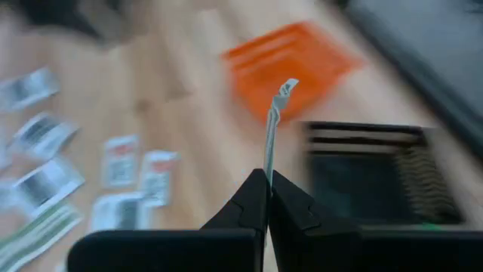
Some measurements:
Q1. Would a 0.07 meters slot accommodate the white packet at 119,163 widthwise? Return a boolean.
A1. true

Q2. Depth to the green strip at 57,229, please. [meters]
A2. about 0.242 meters

